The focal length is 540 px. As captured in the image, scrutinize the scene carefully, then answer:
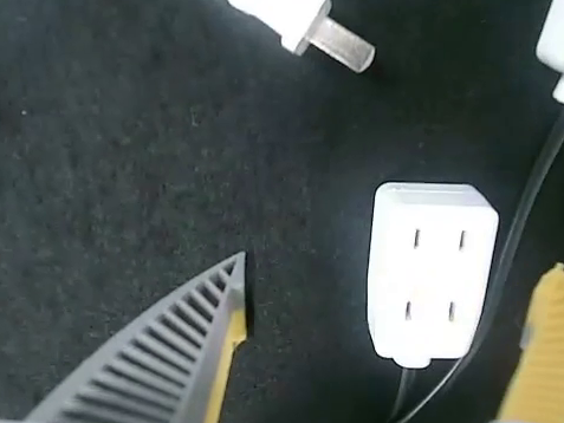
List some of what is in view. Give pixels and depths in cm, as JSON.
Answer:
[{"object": "outlet", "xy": [430, 268], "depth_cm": 14.4}, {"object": "loose plug", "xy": [270, 4], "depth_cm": 11.9}]

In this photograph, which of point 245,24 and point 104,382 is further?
point 245,24

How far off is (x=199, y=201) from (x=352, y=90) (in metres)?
0.054

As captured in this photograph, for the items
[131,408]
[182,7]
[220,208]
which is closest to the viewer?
[131,408]

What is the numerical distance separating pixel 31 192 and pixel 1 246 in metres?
0.021

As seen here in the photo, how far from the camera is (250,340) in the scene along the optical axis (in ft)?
0.578

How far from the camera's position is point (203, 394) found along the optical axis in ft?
0.313

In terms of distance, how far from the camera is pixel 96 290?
0.169 metres

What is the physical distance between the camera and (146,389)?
89mm

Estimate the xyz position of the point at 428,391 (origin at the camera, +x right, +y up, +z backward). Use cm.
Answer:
(4.9, -6.0, -18.5)

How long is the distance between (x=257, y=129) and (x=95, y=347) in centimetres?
9.1

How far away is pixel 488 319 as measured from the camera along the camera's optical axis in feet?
0.567

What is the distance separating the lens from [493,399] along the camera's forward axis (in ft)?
0.611

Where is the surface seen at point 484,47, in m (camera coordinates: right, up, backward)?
(0.053, 0.043, -0.139)

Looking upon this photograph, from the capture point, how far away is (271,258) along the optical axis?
6.46 inches

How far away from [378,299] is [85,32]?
0.106 meters

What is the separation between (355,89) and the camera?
143 millimetres

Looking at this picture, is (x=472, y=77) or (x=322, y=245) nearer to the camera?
(x=472, y=77)
